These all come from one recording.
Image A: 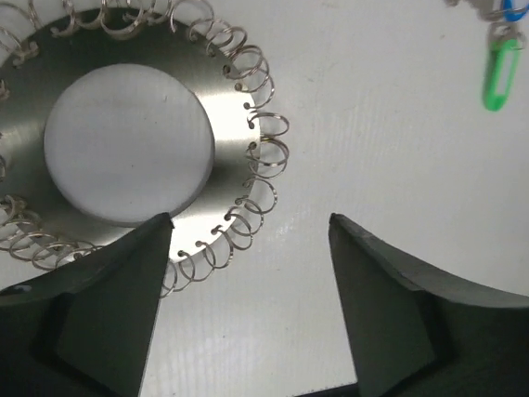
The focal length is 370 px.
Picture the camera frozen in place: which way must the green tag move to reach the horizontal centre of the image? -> left
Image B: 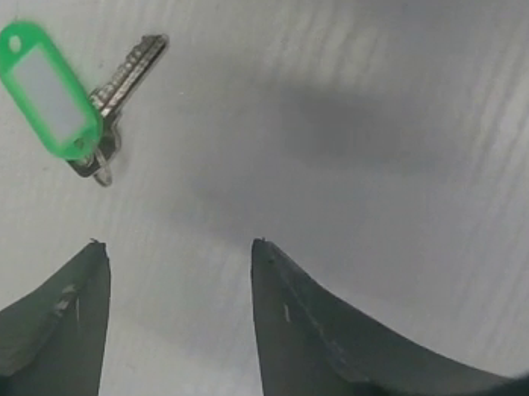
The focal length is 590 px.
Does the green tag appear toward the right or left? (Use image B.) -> left
